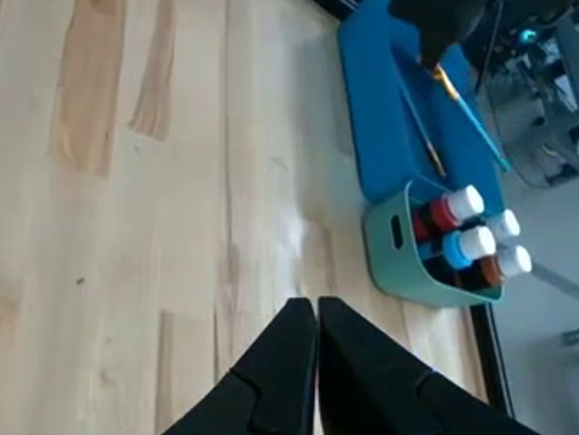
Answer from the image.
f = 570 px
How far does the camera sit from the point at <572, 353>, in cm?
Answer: 300.0 cm.
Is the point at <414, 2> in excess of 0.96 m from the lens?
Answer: No
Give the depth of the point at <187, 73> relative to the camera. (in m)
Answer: Around 0.474 m.
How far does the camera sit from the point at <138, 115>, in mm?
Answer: The point at <138, 115> sits about 418 mm away.
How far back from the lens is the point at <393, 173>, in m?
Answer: I'd say 0.563 m.
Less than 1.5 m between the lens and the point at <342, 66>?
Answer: Yes
